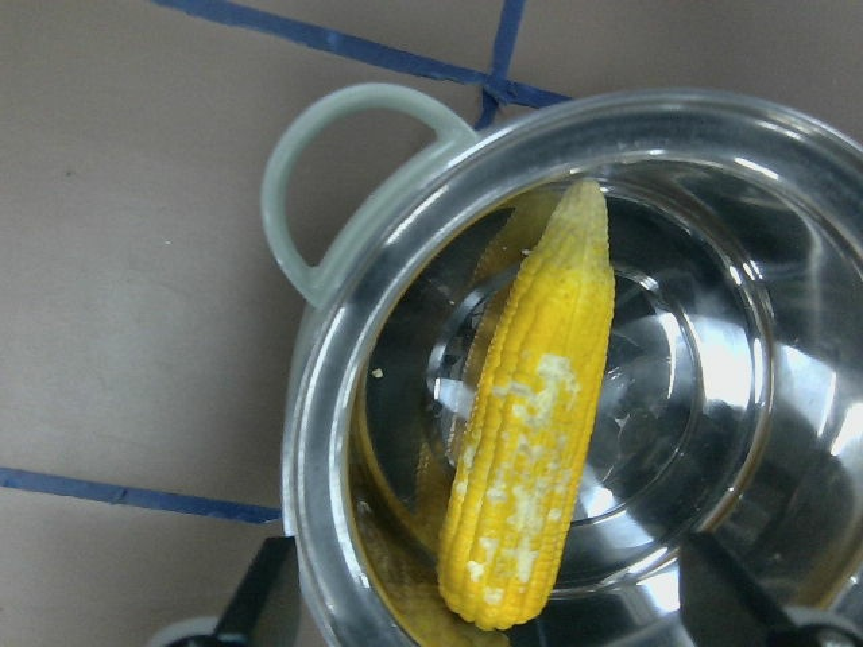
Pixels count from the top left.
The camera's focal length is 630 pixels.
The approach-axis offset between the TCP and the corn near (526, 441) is 75 millimetres.
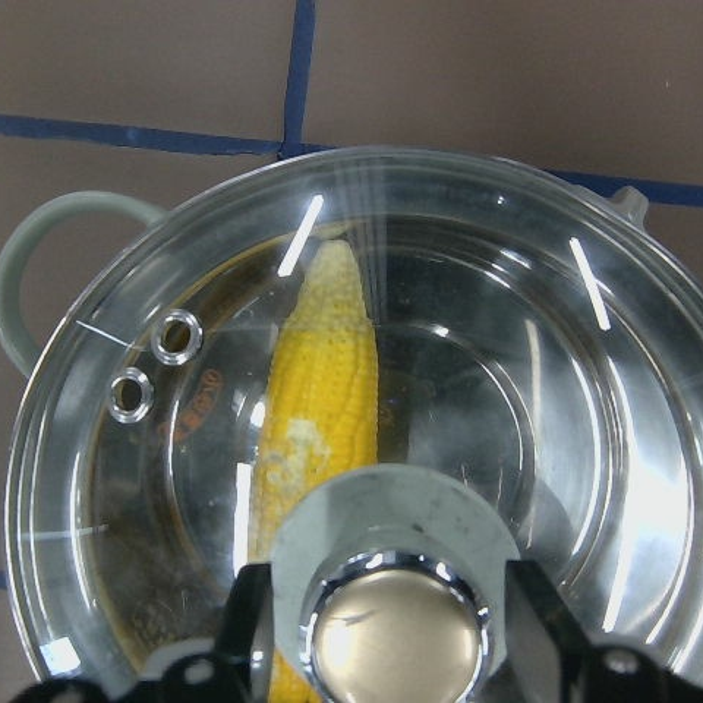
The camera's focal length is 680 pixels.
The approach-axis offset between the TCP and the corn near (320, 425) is 90 millimetres.
